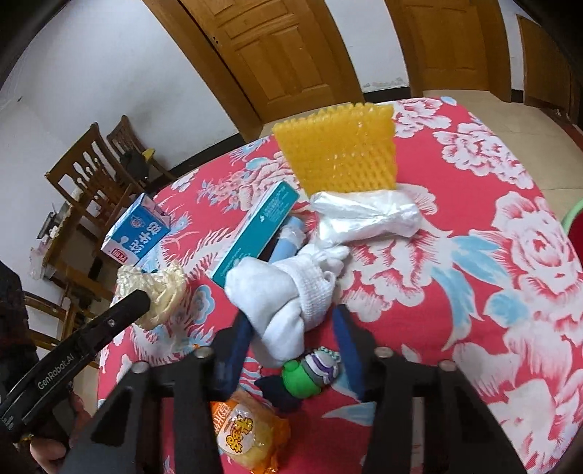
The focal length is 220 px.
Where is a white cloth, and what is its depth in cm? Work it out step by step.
Position in the image: (284, 298)
Edge pixels: (284, 259), (303, 350)
Size in pixels = √((303 - 284)² + (350 - 259)²) = 93 px
Real size ≈ 4.9 cm
Distance = focal length × real size / size in pixels = 220 × 4.9 / 93 = 11.6 cm
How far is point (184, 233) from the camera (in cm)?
26.5
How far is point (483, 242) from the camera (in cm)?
10.9
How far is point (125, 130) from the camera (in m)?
1.351
